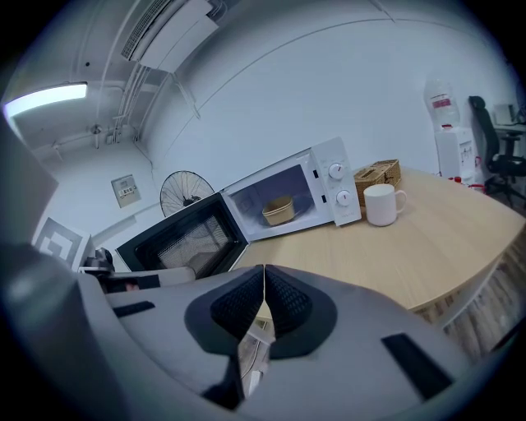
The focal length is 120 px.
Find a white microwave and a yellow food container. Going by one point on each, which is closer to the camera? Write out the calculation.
White microwave: pixel (329, 185), depth ≈ 31.6 cm
Yellow food container: pixel (279, 211), depth ≈ 43.3 cm
Depths: 31.6 < 43.3
Answer: white microwave
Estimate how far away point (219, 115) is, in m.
1.207
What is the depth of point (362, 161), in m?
0.843
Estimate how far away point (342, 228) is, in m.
0.353
